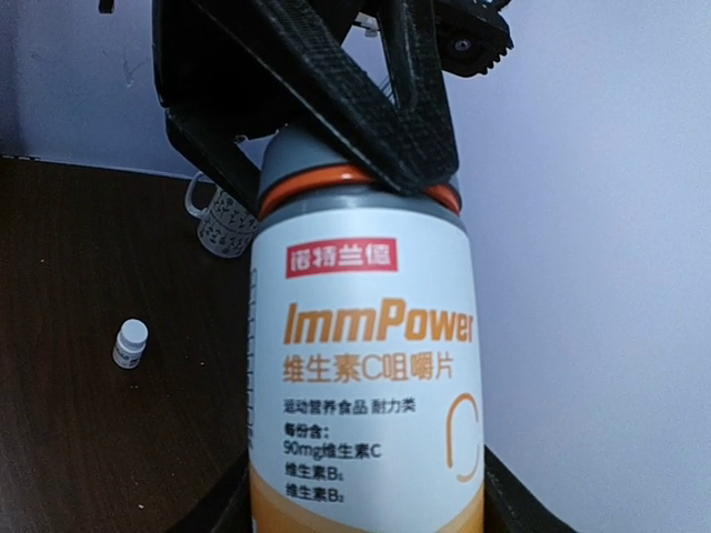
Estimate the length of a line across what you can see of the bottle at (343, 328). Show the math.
Physical span ≈ 4.6 cm
Edges: (249, 328), (476, 328)
Span in pixels = 476 - 249 = 227 px
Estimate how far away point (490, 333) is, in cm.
65.5
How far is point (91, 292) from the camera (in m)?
0.379
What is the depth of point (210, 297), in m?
0.508
